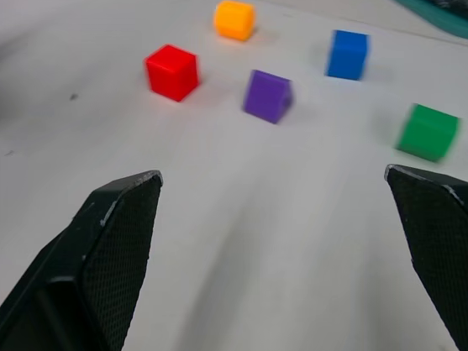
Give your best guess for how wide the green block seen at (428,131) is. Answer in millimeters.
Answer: 30 mm.
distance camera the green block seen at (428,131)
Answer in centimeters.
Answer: 20.8 cm.
